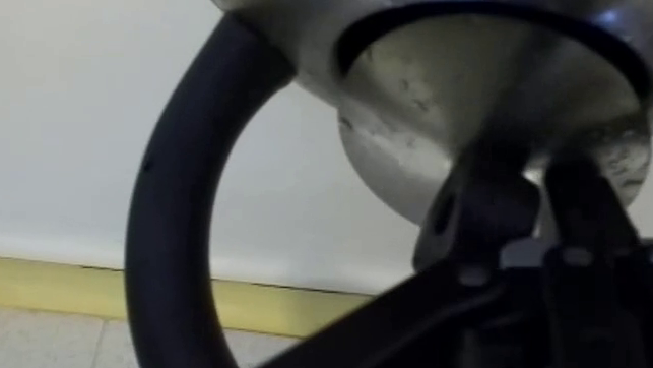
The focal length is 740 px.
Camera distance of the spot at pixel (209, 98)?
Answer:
15.1 centimeters
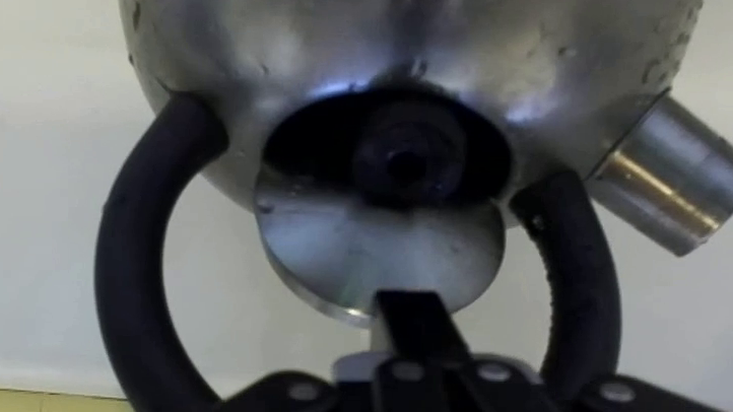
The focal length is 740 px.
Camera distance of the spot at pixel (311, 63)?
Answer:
15.4 centimeters
